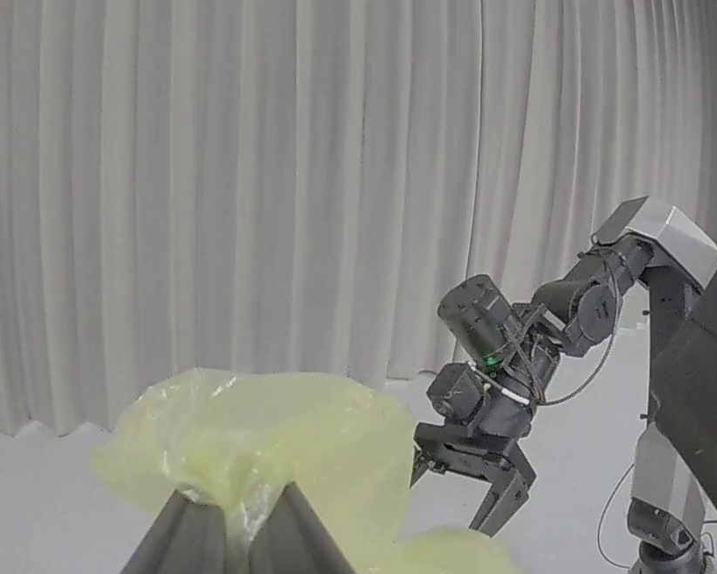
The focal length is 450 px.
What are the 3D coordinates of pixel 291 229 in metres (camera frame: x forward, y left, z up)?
(1.404, 0.206, 0.180)

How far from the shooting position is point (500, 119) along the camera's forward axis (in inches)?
66.53

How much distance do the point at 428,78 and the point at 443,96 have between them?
8.4cm

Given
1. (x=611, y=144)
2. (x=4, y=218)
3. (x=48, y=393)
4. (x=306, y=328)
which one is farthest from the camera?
(x=611, y=144)

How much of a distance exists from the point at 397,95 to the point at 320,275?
648 millimetres

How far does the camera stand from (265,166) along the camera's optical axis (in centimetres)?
131.7

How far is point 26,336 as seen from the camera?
44.94 inches

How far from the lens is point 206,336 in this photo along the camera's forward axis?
55.23 inches

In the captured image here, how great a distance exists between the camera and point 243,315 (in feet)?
4.678

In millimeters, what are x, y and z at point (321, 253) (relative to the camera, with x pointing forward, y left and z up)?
(1487, 119, 108)

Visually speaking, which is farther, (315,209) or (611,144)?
(611,144)

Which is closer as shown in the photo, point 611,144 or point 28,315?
point 28,315

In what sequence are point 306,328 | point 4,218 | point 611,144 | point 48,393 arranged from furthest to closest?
point 611,144, point 306,328, point 48,393, point 4,218

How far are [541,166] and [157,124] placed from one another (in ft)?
4.959

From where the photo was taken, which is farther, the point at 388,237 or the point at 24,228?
the point at 388,237

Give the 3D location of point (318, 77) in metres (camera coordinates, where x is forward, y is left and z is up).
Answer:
(1.310, 0.100, 0.643)

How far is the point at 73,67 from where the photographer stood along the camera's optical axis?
98.8 centimetres

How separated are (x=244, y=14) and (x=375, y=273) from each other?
0.958 metres

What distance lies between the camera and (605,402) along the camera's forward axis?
1842 mm

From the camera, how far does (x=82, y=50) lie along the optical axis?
0.980 m

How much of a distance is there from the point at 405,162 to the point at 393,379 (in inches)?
33.51

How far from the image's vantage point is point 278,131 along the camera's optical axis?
1.298 m

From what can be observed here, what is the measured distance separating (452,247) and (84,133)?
1.340 m
